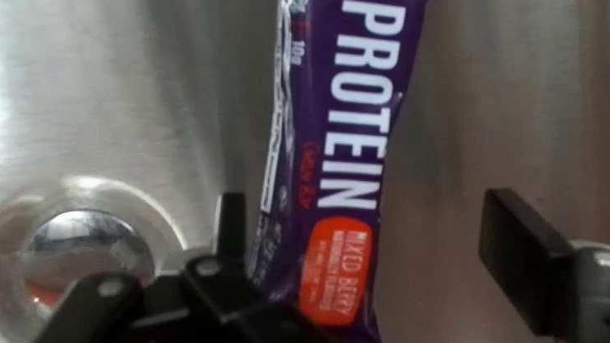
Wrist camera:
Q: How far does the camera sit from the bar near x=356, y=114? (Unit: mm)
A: I'd estimate 166mm.
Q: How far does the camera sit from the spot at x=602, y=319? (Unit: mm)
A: I'd estimate 99mm.
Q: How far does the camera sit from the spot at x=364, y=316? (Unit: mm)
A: I'd estimate 185mm.
